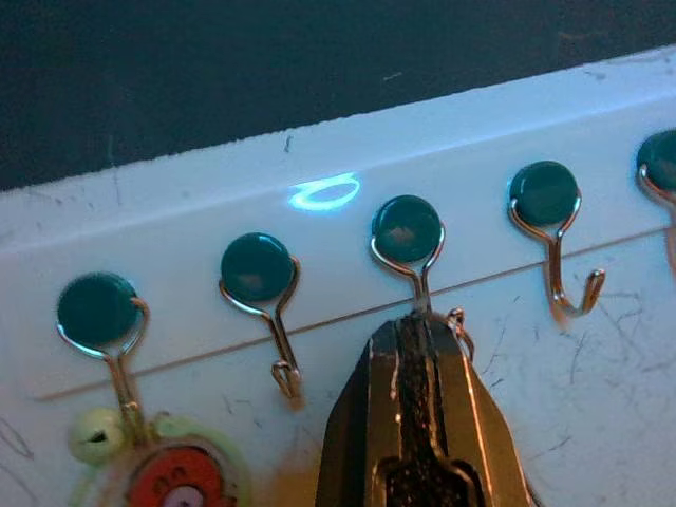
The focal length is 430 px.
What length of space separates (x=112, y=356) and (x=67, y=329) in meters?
0.013

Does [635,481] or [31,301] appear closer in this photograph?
[31,301]

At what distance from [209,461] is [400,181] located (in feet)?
0.316

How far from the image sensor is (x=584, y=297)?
0.440ft

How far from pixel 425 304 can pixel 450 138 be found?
0.165ft

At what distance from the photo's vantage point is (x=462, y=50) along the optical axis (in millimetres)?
130

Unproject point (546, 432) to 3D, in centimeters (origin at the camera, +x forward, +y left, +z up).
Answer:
(13.4, -6.4, -5.6)

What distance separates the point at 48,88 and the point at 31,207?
0.033 meters

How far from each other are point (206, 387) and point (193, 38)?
99 millimetres

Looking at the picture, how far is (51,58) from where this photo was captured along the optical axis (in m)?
0.118

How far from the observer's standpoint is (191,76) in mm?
122

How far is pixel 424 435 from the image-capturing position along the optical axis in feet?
0.235

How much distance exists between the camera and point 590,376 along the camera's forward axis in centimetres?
13.5

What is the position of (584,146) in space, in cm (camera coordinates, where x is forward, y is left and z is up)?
(13.3, -7.5, 3.3)

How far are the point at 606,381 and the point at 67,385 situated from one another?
6.30 inches

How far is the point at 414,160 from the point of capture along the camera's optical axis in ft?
0.417

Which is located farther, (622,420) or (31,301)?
(622,420)

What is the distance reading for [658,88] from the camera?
0.447 feet

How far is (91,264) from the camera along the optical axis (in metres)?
0.117

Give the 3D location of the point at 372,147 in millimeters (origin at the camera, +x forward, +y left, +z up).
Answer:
(127, -9, 31)
